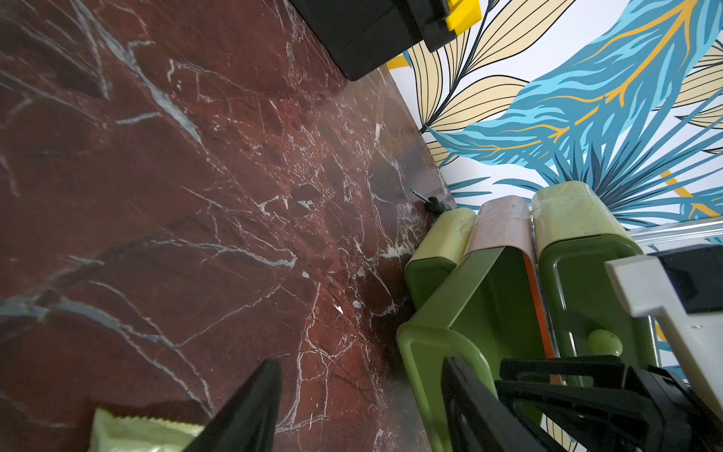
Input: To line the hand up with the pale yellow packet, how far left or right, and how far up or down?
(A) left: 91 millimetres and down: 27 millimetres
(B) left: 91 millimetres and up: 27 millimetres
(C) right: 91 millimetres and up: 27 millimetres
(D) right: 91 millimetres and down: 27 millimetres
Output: (A)
